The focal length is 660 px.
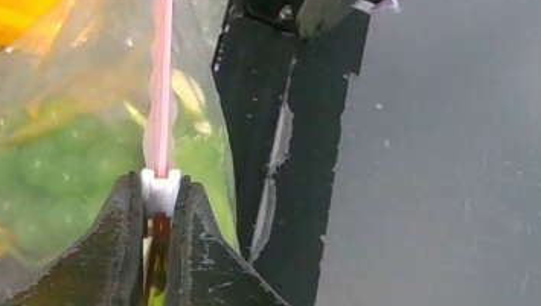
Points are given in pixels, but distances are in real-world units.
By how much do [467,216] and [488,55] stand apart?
0.545ft

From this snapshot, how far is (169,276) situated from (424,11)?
0.58 meters

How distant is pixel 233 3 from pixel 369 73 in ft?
0.43

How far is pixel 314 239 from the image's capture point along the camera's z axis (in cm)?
50.3

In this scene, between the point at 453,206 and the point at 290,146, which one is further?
the point at 453,206

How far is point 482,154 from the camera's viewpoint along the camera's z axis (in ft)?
1.94

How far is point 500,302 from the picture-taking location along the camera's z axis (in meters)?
0.55

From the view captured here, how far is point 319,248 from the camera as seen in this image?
19.75 inches

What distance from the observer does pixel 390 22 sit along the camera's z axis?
0.60 m

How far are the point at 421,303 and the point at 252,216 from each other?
0.15m

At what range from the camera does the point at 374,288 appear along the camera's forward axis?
51.0 cm

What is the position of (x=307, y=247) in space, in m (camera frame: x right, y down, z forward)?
(0.026, 0.069, 0.498)

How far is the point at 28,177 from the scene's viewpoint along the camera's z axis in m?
0.21

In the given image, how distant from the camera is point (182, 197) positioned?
0.13 metres

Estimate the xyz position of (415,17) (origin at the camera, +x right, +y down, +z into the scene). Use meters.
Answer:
(0.131, -0.125, 0.617)

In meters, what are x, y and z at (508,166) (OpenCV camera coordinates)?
(0.204, 0.011, 0.599)

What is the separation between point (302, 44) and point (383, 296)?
0.693ft

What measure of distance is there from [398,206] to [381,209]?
0.02m

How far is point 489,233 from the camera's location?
1.860 ft
